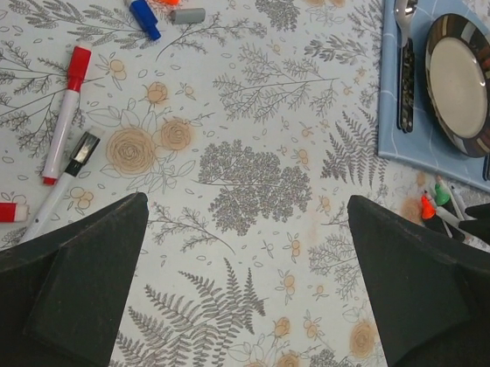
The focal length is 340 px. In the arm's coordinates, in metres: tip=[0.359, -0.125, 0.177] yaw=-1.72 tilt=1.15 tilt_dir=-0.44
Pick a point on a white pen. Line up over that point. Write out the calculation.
White pen: pixel (88, 141)
Spot straight below the gripper: (146, 211)
Offset right in the image ≈ -0.049 m
Offset up in the image ≈ 0.049 m
Image right, in the arm's axes = (cos(yaw), sin(yaw)) = (cos(-1.72), sin(-1.72)) = (-0.149, -0.989)
Image up, in the arm's axes = (-sin(yaw), cos(yaw)) = (0.989, -0.149)
Move = offset right × image right + offset up × image up = -0.049 × (-0.149, -0.989) + 0.049 × (0.989, -0.149) = (0.056, 0.041) m
Target = tip + move = (0.359, -0.125) + (0.056, 0.041) = (0.415, -0.084) m
Distance to move = √(0.056² + 0.041²) = 0.069 m
Lined up before the move (within 0.02 m)? 0.069 ≥ 0.02, so no
